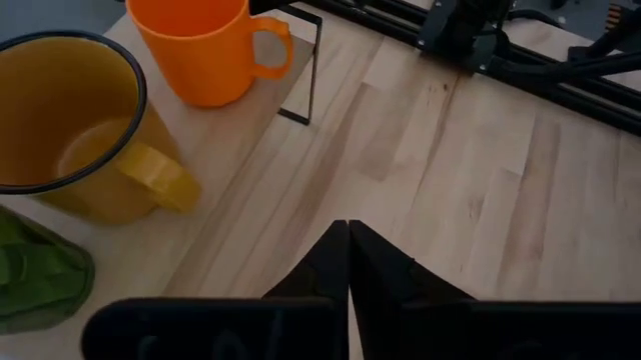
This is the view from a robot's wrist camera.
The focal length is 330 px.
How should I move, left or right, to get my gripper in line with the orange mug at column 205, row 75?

left

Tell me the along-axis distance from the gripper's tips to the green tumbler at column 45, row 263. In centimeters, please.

6.4

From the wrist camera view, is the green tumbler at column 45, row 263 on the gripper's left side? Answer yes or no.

yes

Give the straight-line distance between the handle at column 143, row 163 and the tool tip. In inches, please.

5.7

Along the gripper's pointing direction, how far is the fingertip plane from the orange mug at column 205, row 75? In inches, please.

6.8

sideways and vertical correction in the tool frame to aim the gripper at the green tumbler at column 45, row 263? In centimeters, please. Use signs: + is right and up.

[-17.3, -5.3]

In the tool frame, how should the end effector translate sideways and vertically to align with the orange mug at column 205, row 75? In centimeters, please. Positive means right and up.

[-10.3, 4.9]

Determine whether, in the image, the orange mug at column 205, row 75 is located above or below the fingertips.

above

